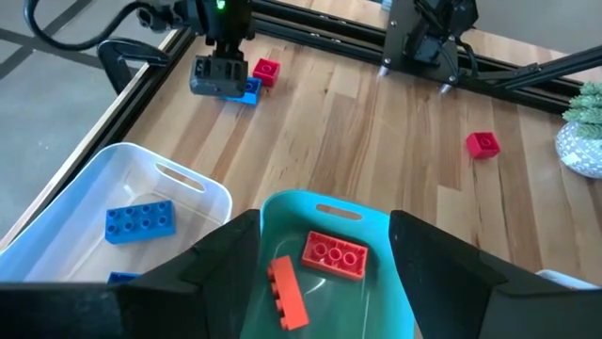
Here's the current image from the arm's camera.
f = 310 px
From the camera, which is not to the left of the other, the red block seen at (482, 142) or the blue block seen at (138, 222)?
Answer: The red block
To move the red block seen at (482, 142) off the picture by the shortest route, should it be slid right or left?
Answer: Right
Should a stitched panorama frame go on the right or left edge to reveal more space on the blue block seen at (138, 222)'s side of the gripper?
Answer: Left
